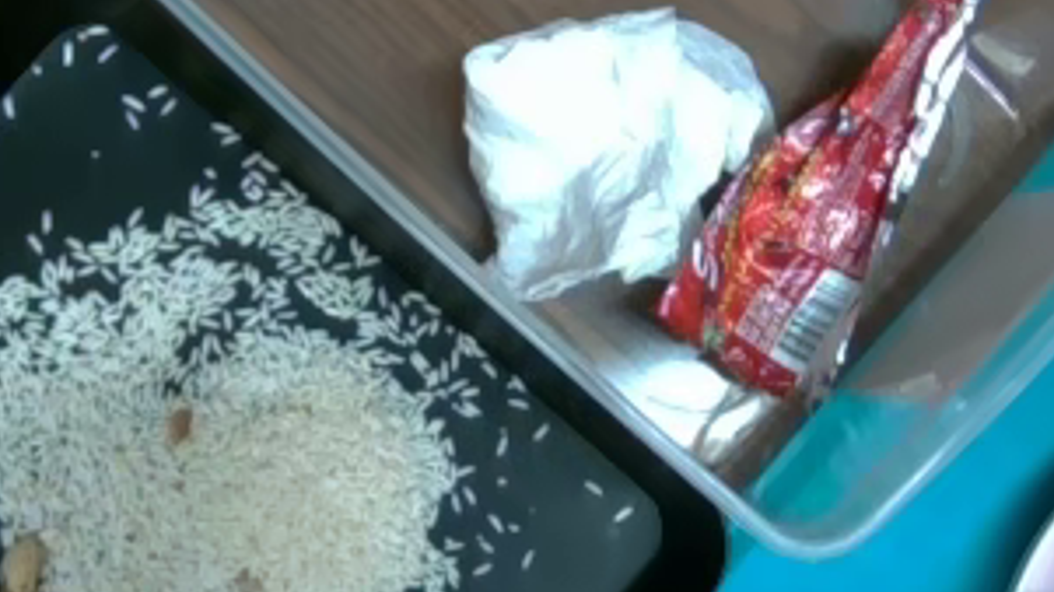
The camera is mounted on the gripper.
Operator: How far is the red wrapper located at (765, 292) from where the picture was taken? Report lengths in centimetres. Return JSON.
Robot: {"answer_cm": 32.8}
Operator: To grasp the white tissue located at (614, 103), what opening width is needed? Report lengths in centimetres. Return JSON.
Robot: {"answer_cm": 8.5}
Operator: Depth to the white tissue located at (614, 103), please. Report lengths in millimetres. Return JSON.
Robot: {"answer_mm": 310}
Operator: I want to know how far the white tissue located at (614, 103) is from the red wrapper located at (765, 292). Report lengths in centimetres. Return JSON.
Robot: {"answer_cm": 6.9}
